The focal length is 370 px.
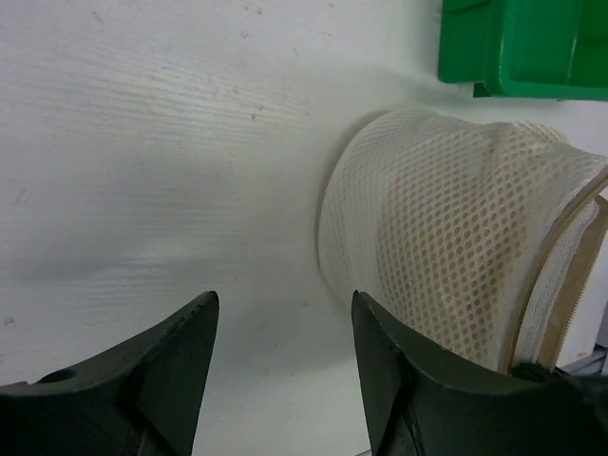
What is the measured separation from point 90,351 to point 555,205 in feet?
0.805

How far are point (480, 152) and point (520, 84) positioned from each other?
104 mm

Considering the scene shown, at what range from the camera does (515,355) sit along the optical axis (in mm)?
164

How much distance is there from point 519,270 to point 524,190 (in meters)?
0.040

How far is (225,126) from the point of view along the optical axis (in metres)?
0.215

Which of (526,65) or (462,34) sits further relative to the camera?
(526,65)

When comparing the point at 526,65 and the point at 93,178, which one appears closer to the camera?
the point at 93,178

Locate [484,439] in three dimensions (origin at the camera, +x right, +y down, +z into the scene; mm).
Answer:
(24, 28, 50)

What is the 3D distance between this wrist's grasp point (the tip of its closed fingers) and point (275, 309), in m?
0.120

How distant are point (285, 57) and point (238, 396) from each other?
0.230 m

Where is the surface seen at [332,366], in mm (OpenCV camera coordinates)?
(19, 113, 309)

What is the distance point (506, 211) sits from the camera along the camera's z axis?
173 mm

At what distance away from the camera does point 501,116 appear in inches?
14.15

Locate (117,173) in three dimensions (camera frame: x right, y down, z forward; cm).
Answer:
(-9.9, -3.0, 19.0)

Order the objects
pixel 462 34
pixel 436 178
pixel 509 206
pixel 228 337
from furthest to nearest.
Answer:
pixel 462 34 → pixel 228 337 → pixel 436 178 → pixel 509 206

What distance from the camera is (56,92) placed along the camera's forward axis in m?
0.169

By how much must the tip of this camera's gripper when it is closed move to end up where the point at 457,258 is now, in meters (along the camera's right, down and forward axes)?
(0.079, -0.011, 0.030)

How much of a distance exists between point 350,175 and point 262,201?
0.194 ft

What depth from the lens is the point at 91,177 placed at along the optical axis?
184mm

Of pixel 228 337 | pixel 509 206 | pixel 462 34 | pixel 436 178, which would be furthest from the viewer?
pixel 462 34

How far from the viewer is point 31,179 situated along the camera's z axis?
17.1cm

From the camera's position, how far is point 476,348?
0.172 metres

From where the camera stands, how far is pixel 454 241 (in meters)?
0.181

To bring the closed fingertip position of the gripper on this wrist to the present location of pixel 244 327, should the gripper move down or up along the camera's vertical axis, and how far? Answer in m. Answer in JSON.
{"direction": "down", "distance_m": 0.041}

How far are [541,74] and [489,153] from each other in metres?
0.262

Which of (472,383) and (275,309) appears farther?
(275,309)

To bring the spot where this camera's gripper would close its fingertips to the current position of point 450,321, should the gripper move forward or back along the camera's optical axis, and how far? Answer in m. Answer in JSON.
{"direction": "forward", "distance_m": 0.030}
